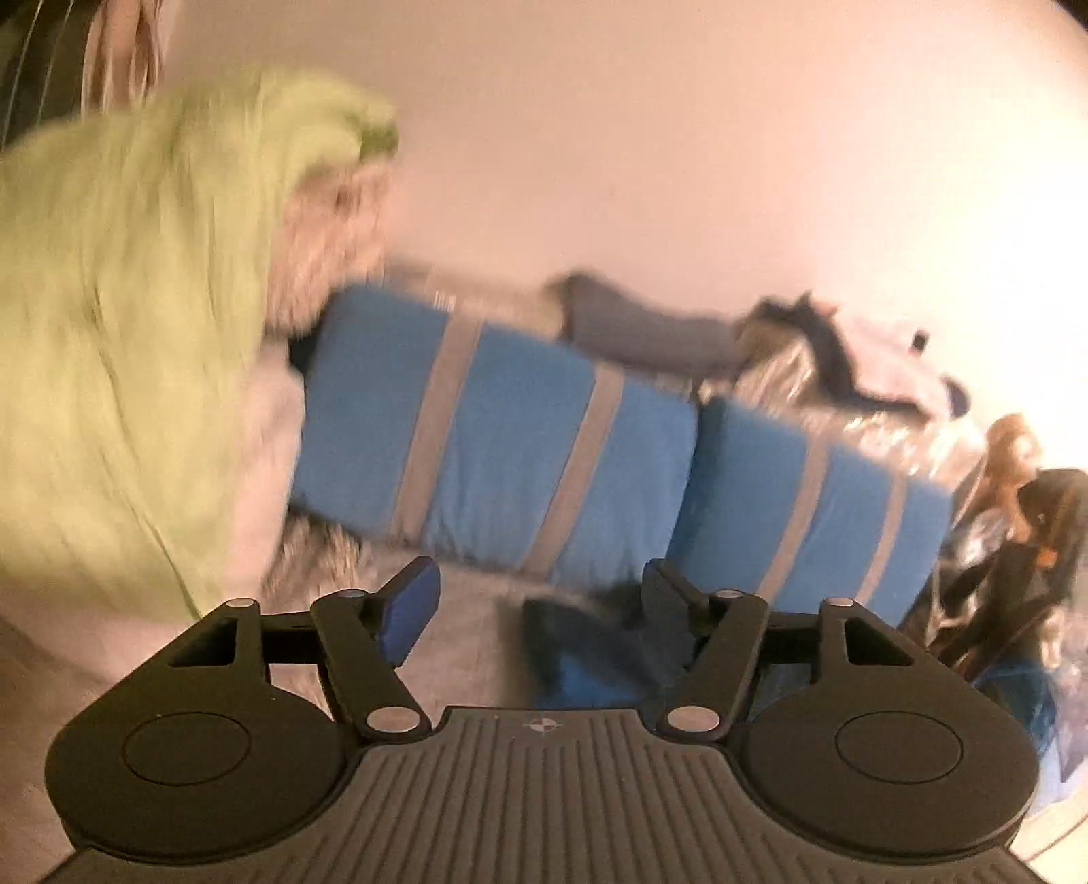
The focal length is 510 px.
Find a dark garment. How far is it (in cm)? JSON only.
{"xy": [610, 326], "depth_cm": 79.3}
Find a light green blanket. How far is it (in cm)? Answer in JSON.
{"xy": [137, 222], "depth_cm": 23.9}
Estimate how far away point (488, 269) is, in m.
0.90
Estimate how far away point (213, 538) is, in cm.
34.6
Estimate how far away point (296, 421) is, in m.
0.59
